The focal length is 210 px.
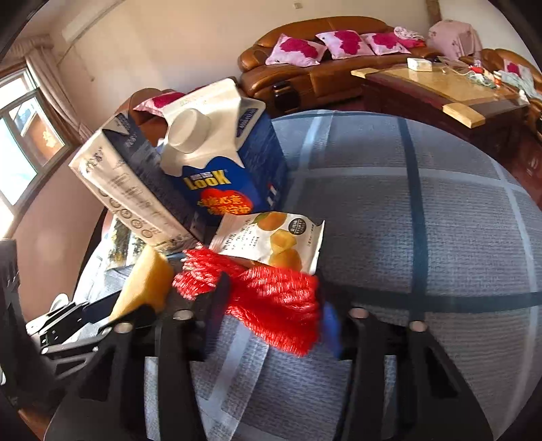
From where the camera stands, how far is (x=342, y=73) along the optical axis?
1.28m

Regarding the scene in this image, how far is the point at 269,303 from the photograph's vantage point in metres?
0.10

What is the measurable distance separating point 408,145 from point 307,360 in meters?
0.20

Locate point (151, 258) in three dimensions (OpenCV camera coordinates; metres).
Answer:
(-0.096, 0.029, 0.152)

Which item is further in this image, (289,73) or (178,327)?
(289,73)

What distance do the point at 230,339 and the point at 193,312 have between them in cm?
5.9

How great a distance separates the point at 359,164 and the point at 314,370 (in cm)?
16.3

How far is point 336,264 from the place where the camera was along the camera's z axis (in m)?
0.13

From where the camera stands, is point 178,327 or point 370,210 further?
point 370,210

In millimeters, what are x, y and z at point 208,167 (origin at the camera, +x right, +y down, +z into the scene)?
(-41, -38, 136)

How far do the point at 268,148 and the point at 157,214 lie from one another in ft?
0.34

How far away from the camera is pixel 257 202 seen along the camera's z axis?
15.6 centimetres

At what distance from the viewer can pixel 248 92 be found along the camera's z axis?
4.635ft

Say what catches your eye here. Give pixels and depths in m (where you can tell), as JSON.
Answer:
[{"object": "wooden table", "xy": [440, 87]}, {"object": "bunched red mesh net", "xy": [271, 305]}, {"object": "blue LOOK carton", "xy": [223, 176], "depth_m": 0.141}, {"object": "sponge", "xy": [146, 282], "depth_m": 0.141}, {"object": "snack wrapper", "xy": [271, 238], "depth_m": 0.131}]

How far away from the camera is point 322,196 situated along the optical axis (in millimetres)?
165

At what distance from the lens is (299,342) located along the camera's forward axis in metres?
0.08

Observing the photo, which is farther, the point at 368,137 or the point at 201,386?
the point at 368,137

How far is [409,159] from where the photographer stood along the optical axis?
0.488 ft
